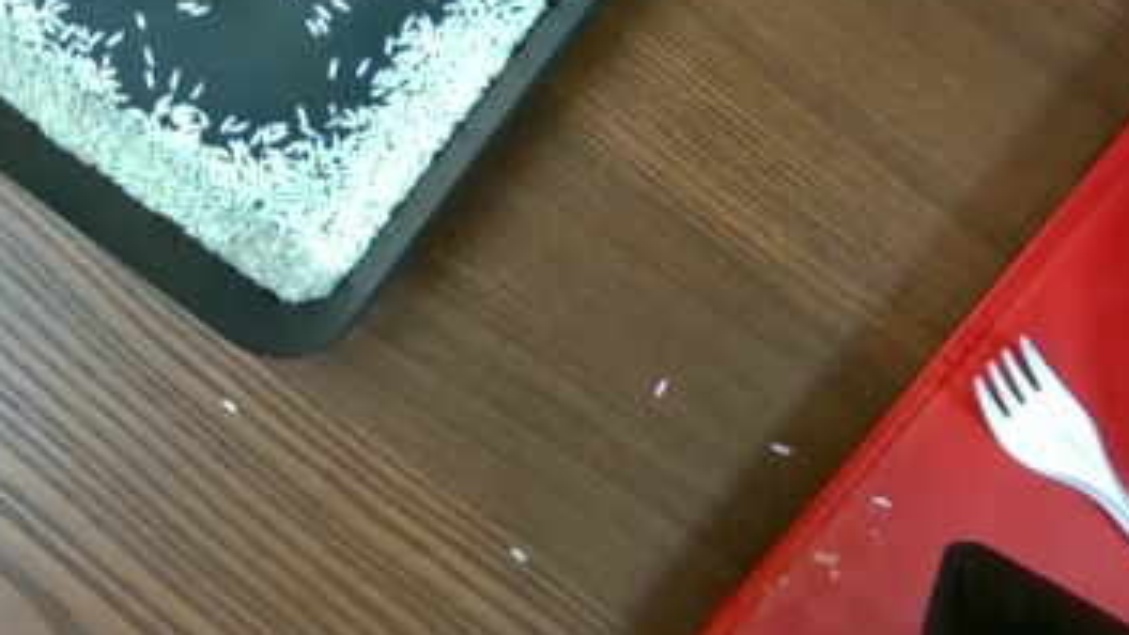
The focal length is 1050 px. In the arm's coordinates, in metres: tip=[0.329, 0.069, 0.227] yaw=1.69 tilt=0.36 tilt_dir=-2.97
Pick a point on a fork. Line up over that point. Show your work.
Fork: pixel (1040, 418)
Where the gripper would land: (442, 263)
Offset right in the picture ≈ 0.190 m
Offset up in the picture ≈ -0.047 m
Picture right, in the arm's axes = (cos(yaw), sin(yaw)) = (cos(1.69), sin(1.69)) = (-0.119, 0.993)
Picture up, in the arm's axes = (-sin(yaw), cos(yaw)) = (-0.993, -0.119)
Move = offset right × picture right + offset up × picture up = 0.190 × (-0.119, 0.993) + (-0.047) × (-0.993, -0.119) = (0.024, 0.194) m
Goal = tip + move = (0.329, 0.069) + (0.024, 0.194) = (0.353, 0.263) m
Length of the move = √(0.024² + 0.194²) = 0.195 m
Lined up already (within 0.02 m)? 0.195 ≥ 0.02, so no
